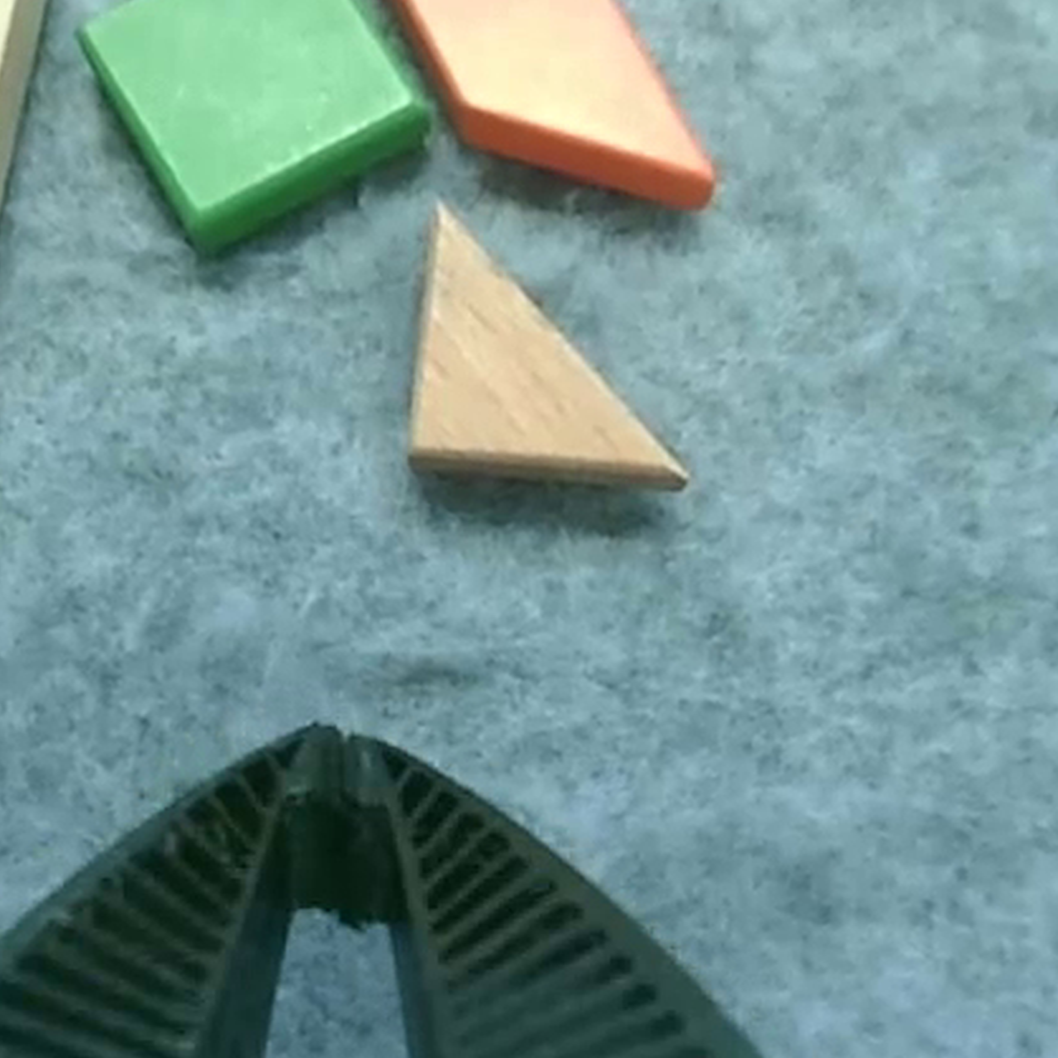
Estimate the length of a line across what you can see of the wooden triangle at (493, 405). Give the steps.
Real size: about 2.5 cm
Endpoints: (424, 469), (566, 339)
Size in the image = sqrt((566 - 424)^2 + (469 - 339)^2) = 193 px
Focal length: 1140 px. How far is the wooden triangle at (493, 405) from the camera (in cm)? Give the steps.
Distance = focal length * real size / size in the image = 1140 * 2.5 / 193 = 14.8 cm
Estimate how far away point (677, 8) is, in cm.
16.6
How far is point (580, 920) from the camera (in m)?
0.096
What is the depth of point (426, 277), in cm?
14.9
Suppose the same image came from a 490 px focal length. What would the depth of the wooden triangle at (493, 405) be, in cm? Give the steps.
Distance = focal length * real size / size in the image = 490 * 2.5 / 193 = 6.3 cm
